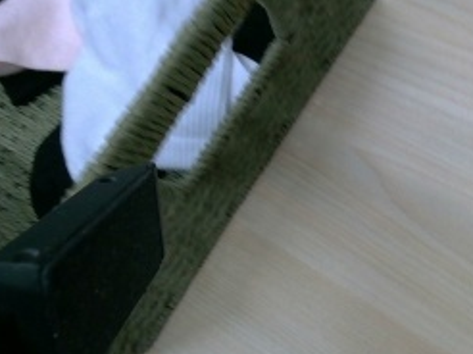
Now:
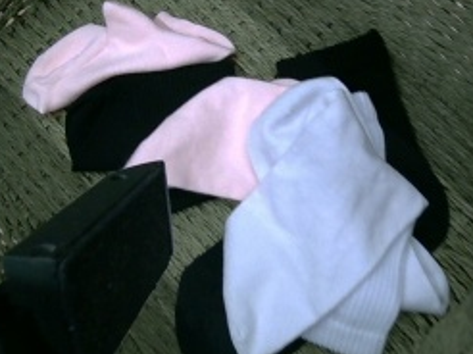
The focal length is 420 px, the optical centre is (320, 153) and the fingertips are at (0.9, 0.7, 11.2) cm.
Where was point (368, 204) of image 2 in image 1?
[174, 14]
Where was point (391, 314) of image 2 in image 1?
[217, 114]
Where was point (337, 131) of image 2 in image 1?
out of view
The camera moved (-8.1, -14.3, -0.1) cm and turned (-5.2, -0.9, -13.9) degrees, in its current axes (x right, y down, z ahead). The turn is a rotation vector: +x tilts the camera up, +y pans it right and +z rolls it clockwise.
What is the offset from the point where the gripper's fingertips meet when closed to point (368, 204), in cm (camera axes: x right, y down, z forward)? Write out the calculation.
Match in image 1: (174, 14)
Lens distortion: small
With the camera's turn undone = (174, 14) rotated by (5.2, 0.9, 13.9) degrees = (219, -60)
Shift in y = -60 - 204 = -264 px
Pixels from centre = -60 - 153 = -213 px
Depth = (focal length * move down - pixels from centre * move ahead) / shift = (420 * (-14.3) - (-213) * (-0.1)) / (-264) = (-6006 - 21.3) / (-264) = -6027.3 / (-264) = 22.8 cm
Right of the camera = (x - centre x) * depth / focal length = (368 - 320) * 22.8 / 420 = 2.6 cm
Down from the camera = (y - centre y) * depth / focal length = (204 - 153) * 22.8 / 420 = 2.8 cm
From the fingertips = (right, down, depth) - fingertips = (2.6, 2.8, 22.8) - (0.9, 0.7, 11.2) = (1.7, 2.1, 11.6) cm
Between the fingers? no
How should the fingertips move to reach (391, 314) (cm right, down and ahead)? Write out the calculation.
Match in image 1: (217, 114)
Lens distortion: small
With the camera's turn undone = (217, 114) rotated by (5.2, 0.9, 13.9) degrees = (240, 52)
Shift in y = 52 - 314 = -262 px
Pixels from centre = 52 - 153 = -101 px
Depth = (focal length * move down - pixels from centre * move ahead) / shift = (420 * (-14.3) - (-101) * (-0.1)) / (-262) = (-6006 - 10.1) / (-262) = -6016.1 / (-262) = 23.0 cm
Right of the camera = (x - centre x) * depth / focal length = (391 - 320) * 23.0 / 420 = 3.9 cm
Down from the camera = (y - centre y) * depth / focal length = (314 - 153) * 23.0 / 420 = 8.8 cm
From the fingertips = (right, down, depth) - fingertips = (3.9, 8.8, 23.0) - (0.9, 0.7, 11.2) = (3.0, 8.1, 11.8) cm
Between the fingers? no
